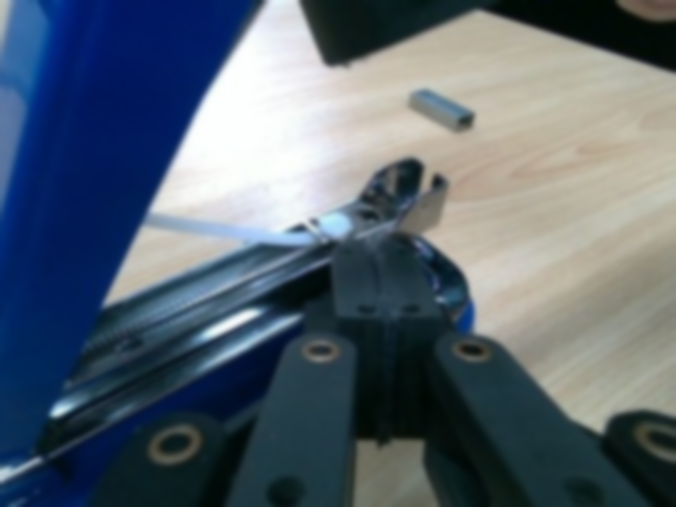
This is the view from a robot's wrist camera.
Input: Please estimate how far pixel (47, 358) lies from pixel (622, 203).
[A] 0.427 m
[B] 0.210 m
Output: [B]
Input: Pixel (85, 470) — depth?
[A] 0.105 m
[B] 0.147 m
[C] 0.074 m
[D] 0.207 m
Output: [C]
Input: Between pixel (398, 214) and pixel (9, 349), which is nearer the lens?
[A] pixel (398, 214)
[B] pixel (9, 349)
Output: [B]
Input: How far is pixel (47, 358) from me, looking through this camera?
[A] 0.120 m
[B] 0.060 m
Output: [B]
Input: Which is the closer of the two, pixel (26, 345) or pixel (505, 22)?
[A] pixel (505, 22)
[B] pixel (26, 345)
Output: [B]
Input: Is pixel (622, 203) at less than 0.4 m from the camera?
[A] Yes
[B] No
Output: [A]
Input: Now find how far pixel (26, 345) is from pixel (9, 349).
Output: 0.005 m
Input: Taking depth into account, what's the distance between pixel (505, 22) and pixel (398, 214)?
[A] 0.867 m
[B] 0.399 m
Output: [B]
